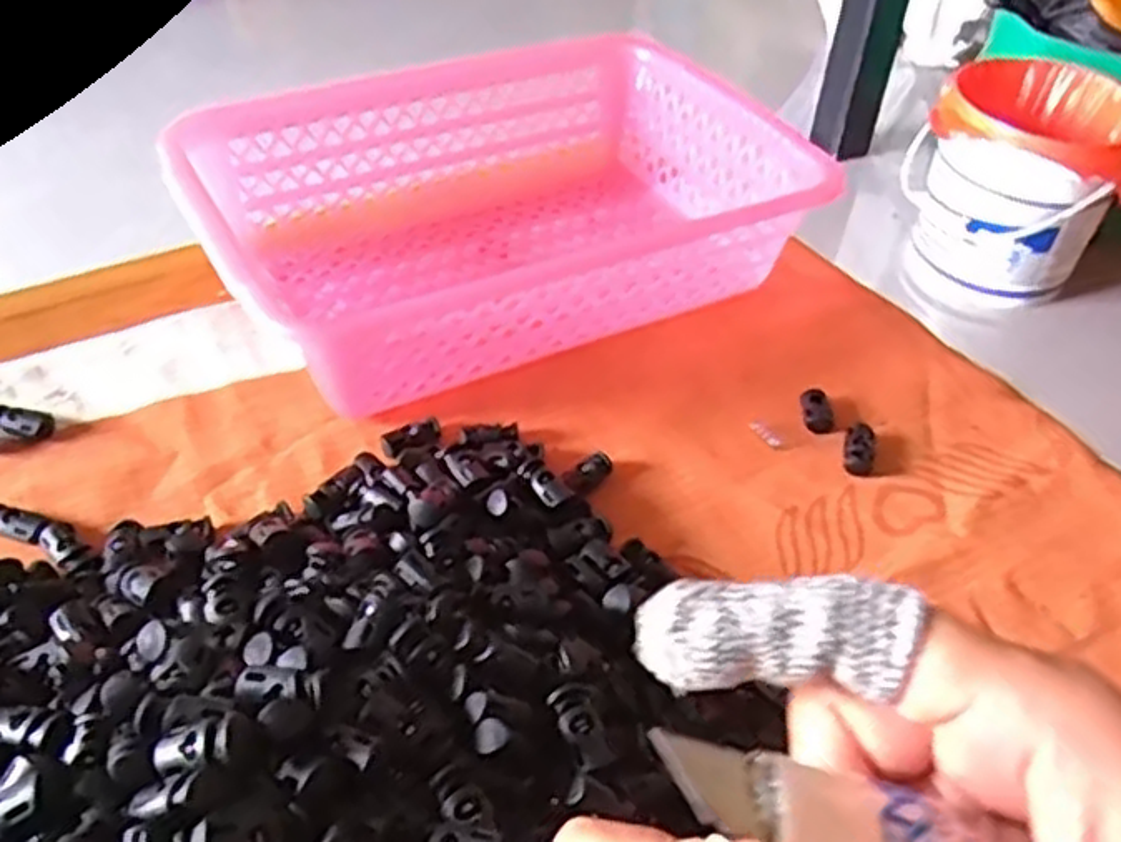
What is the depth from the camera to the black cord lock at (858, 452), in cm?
46.2
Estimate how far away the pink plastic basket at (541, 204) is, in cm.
53.1
